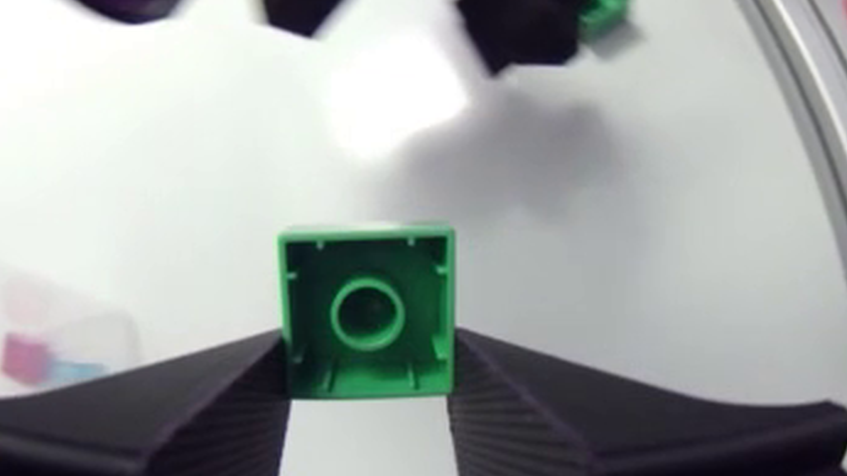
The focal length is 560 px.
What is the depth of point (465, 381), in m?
0.094
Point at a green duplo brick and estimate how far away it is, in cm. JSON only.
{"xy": [369, 307], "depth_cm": 11.2}
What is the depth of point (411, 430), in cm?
24.8
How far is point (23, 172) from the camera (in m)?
0.408
